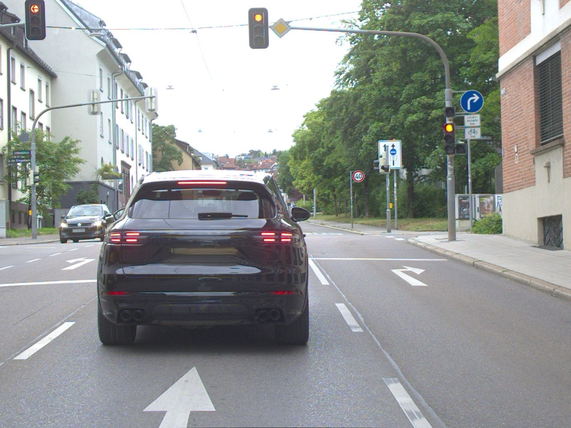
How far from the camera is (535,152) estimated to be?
29250 millimetres

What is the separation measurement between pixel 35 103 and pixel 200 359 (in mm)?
62167

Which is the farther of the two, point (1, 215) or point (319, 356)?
point (1, 215)

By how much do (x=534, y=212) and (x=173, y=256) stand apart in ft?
65.6

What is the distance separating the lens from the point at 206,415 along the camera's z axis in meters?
8.20

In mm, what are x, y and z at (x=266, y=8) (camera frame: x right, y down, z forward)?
(-475, -5232, 31251)

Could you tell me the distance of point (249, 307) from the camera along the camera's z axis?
10.6 m

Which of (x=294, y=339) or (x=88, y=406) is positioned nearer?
(x=88, y=406)

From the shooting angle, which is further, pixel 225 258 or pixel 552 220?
pixel 552 220

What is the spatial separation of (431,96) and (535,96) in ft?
93.7

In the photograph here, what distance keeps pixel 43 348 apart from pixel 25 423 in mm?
3624

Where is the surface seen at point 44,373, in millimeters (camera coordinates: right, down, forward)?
(-1976, 1303, 10014)

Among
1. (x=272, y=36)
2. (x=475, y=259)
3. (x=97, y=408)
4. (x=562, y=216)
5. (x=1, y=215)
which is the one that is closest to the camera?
(x=97, y=408)

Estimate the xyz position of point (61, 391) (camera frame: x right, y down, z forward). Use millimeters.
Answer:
(-1673, 1317, 9142)

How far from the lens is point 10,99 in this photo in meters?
64.2

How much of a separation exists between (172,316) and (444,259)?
16.8 meters

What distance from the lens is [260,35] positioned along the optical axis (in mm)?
31374

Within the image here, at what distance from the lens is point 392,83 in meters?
56.0

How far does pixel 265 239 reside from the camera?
35.1 ft

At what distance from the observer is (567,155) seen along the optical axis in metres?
26.0

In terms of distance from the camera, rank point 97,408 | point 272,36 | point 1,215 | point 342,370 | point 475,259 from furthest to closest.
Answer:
point 1,215
point 272,36
point 475,259
point 342,370
point 97,408

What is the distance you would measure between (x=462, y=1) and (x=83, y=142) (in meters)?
22.2

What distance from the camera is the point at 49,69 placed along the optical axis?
75.8 m
